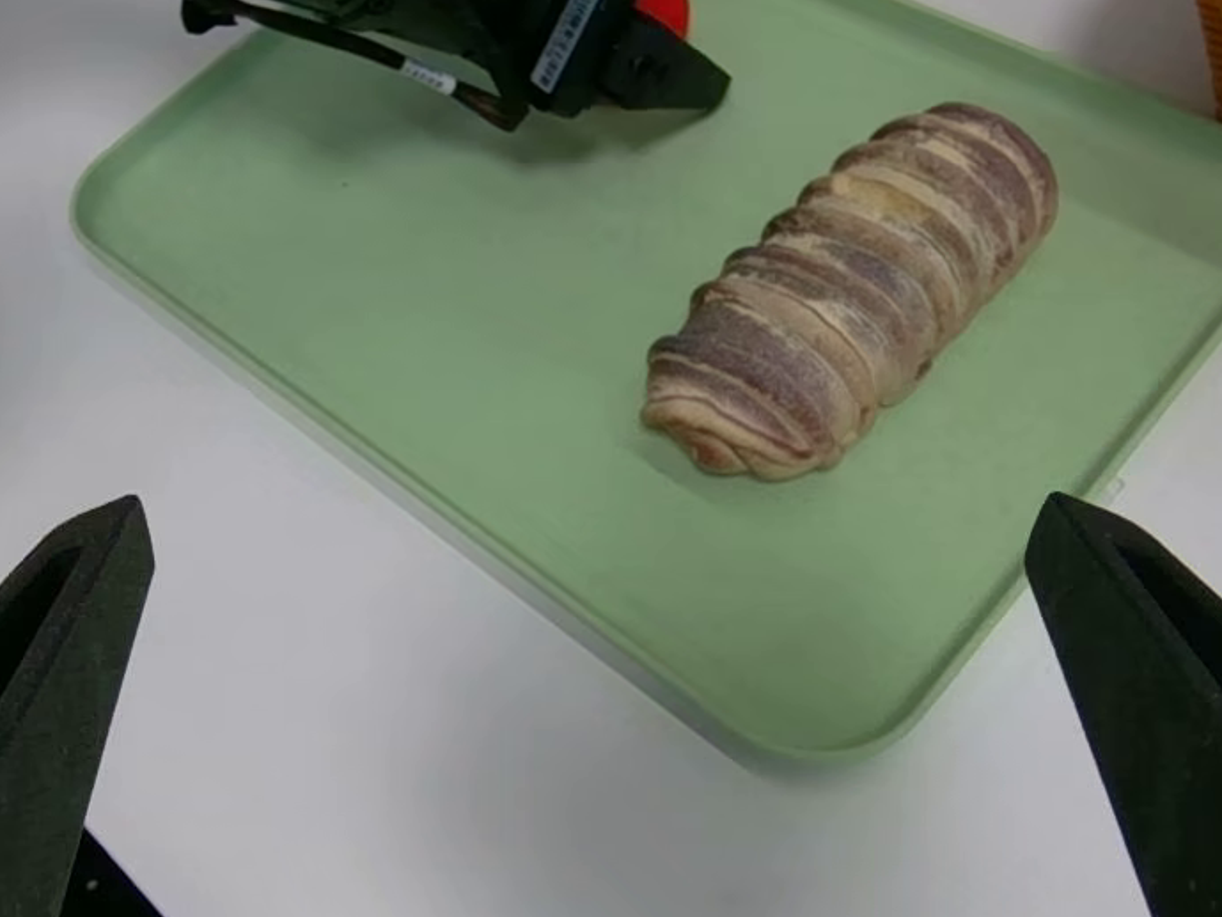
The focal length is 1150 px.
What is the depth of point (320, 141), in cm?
46.3
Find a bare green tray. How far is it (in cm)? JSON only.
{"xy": [433, 266], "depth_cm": 42.3}
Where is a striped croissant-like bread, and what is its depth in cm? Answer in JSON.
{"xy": [827, 314], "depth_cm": 33.4}
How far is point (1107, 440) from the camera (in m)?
0.35
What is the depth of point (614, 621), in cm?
34.8
